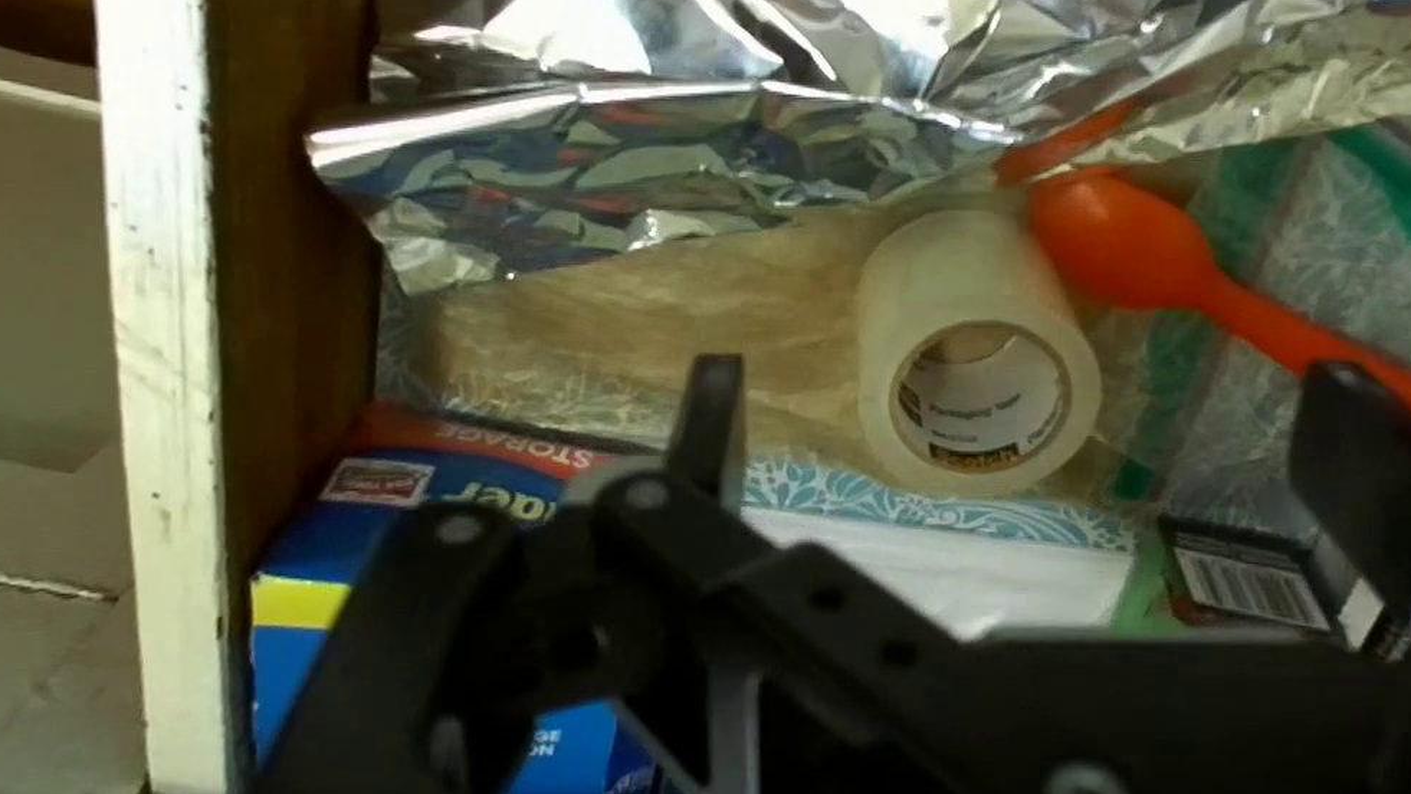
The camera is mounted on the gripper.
Input: Please check if the tape roll at pixel 978,364's width goes beyond 0.98 inches.
Output: yes
Input: Any idea how far the tape roll at pixel 978,364 is from the orange spoon at pixel 1126,249?
Output: 1.9 inches
